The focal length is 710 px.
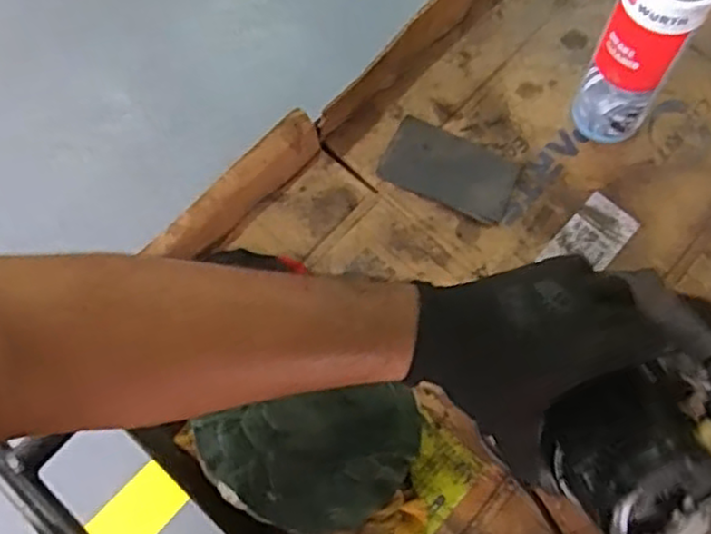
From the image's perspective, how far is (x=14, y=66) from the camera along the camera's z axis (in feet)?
6.194

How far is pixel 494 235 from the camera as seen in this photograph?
0.620 m

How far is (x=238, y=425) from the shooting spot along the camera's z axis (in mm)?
529

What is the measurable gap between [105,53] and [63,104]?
0.179m

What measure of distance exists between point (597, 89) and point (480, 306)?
0.277 meters

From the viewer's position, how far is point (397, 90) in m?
0.673

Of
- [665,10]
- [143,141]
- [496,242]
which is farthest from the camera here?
[143,141]

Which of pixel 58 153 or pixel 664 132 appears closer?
pixel 664 132

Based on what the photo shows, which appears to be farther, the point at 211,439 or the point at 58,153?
the point at 58,153

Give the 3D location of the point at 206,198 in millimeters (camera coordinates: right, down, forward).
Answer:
(-120, -55, 574)

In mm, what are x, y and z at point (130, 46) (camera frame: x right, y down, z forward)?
(-579, -566, 1848)

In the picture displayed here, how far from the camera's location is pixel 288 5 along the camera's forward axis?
1884 millimetres

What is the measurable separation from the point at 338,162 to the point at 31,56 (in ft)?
5.092

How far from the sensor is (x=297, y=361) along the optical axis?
1.260 ft

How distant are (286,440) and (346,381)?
5.44 inches

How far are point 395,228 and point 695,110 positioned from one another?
0.321 metres

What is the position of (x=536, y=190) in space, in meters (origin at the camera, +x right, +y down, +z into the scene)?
(0.166, -0.070, 0.640)

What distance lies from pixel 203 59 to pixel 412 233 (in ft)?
4.768

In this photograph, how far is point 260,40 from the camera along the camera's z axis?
1.919 meters

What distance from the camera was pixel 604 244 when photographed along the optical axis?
0.619 metres

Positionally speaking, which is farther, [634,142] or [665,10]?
[634,142]

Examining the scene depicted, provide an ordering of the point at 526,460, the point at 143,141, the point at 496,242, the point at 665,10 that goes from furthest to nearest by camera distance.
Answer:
the point at 143,141
the point at 496,242
the point at 665,10
the point at 526,460

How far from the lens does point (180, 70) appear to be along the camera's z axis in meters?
1.901
